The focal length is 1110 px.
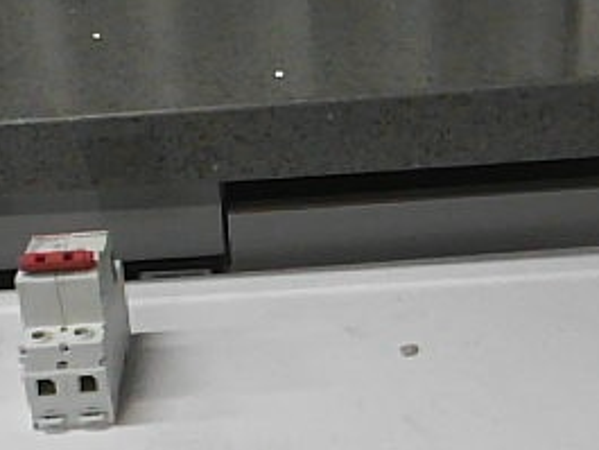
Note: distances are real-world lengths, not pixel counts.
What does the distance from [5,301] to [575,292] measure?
0.946 feet

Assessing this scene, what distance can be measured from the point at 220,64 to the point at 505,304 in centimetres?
20.4

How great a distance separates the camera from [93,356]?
0.45 m

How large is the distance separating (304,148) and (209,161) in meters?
0.05

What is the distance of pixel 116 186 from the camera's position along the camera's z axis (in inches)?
21.95

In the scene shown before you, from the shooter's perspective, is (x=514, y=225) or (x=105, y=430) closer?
(x=105, y=430)

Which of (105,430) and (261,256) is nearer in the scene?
(105,430)

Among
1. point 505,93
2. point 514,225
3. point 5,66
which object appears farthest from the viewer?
point 5,66

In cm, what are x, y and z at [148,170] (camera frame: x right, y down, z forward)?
(-7.6, -2.7, 55.4)

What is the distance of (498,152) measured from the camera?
0.56 meters

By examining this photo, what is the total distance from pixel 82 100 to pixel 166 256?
0.09 m

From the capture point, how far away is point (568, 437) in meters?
0.44

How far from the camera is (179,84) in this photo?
0.58 metres

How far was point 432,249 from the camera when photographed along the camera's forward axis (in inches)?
23.43

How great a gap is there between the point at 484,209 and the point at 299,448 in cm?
19.8

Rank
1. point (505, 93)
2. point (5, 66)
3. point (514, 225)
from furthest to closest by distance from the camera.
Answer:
point (5, 66) → point (514, 225) → point (505, 93)

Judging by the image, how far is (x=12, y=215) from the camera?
0.57 m

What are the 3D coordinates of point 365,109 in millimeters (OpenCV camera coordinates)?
(32, -56, 546)

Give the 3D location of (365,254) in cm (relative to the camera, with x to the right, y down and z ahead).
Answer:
(3.5, 1.6, 59.5)

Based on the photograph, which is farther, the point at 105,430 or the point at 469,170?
the point at 469,170

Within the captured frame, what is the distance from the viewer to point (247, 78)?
58.4cm

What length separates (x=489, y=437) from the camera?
443 mm

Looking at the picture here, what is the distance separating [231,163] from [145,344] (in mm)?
100
